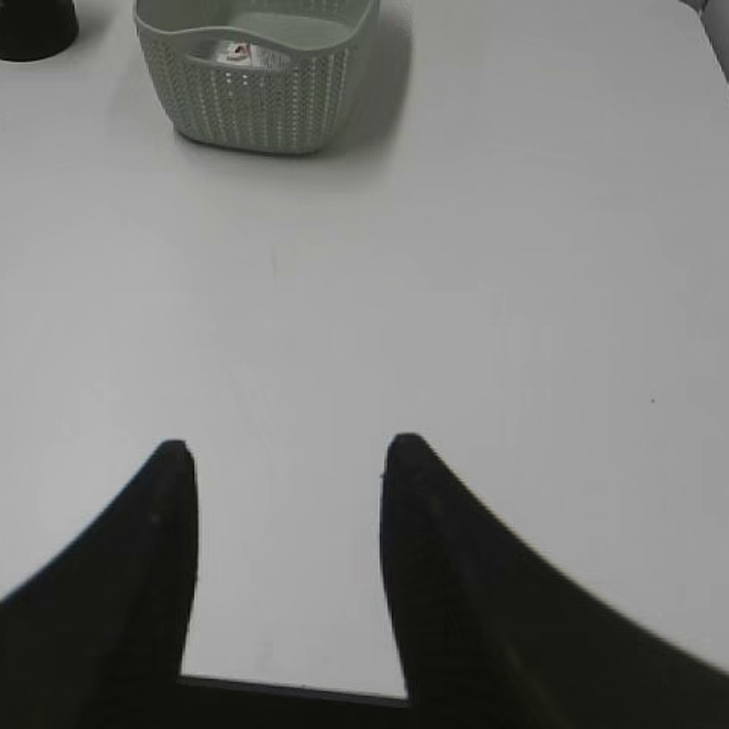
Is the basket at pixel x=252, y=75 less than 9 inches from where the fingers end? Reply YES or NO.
NO.

